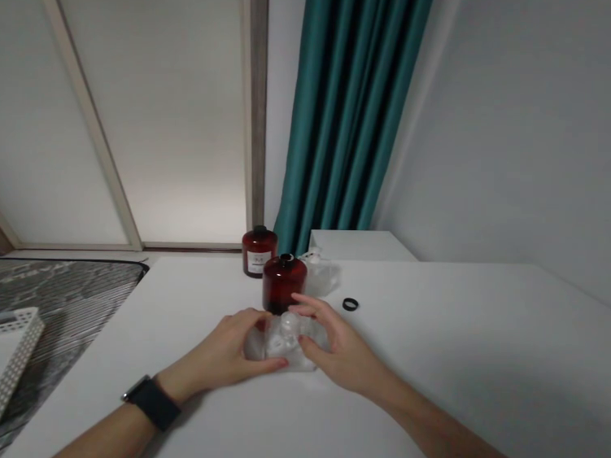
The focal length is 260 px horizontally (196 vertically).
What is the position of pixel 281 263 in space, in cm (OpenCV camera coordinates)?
(-4.0, 7.4, 42.0)

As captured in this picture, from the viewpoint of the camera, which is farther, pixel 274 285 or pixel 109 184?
pixel 109 184

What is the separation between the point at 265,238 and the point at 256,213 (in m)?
0.982

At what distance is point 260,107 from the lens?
1.032 meters

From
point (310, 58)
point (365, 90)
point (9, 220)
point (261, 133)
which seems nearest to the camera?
point (310, 58)

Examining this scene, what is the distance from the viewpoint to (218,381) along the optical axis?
1.041 ft

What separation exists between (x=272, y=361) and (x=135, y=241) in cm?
185.3

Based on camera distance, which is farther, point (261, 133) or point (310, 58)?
point (261, 133)

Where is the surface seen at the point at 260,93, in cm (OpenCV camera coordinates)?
(-18.8, -75.9, 99.1)

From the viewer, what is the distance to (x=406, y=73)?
0.900m

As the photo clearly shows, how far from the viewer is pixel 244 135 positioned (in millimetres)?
1238

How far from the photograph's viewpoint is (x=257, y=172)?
127.2 centimetres

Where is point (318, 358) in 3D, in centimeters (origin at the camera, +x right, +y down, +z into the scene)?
(1.1, 19.1, 31.2)

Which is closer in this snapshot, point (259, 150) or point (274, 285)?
point (274, 285)

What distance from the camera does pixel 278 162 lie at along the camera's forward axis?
1.181 m

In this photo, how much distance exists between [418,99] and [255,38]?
2.524ft

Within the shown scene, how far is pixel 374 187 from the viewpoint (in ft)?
4.145

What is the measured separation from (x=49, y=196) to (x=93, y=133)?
0.721 metres

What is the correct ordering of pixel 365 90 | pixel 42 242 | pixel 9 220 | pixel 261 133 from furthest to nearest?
1. pixel 42 242
2. pixel 9 220
3. pixel 261 133
4. pixel 365 90

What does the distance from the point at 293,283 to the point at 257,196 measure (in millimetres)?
1039

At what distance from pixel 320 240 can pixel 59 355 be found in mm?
1086

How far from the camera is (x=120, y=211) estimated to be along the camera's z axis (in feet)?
4.897

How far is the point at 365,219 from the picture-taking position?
1.417 metres
